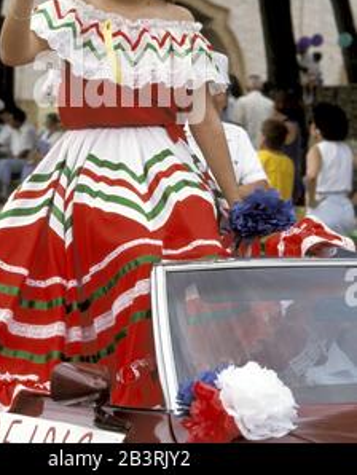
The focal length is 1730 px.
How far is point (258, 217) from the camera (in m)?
5.832
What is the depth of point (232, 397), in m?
4.430
